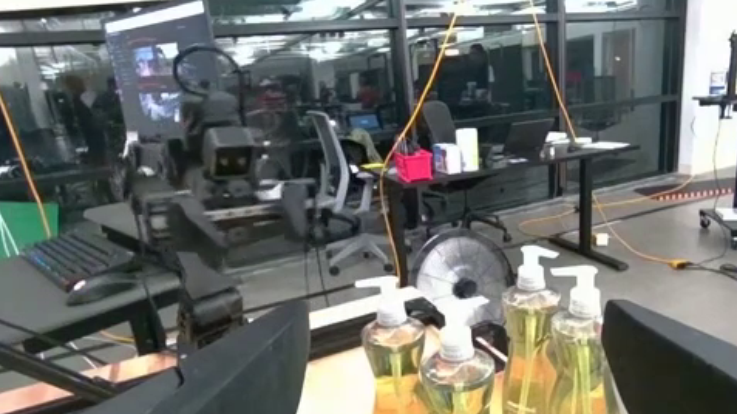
Is point (439, 377) or is point (421, 37) the farther one from the camera?
Point (421, 37).
What margin of depth does point (700, 68) have over point (379, 159) in centimetres?
134 cm.
From the camera's point of view, which is nearer: point (152, 119) or point (280, 215)?
Point (280, 215).
Distance between point (152, 119) and point (206, 369) please
(in centimetres)
150 cm.
Quick one: depth of point (206, 369) in centimetres?
7 cm.
How far from point (280, 215) is point (700, 68) in centimetres?
567 cm.
